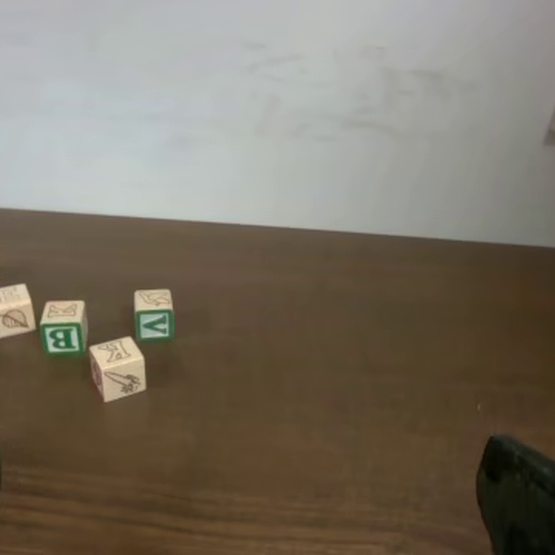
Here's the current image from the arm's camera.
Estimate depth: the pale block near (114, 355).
343 millimeters

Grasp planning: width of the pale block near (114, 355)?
36 millimeters

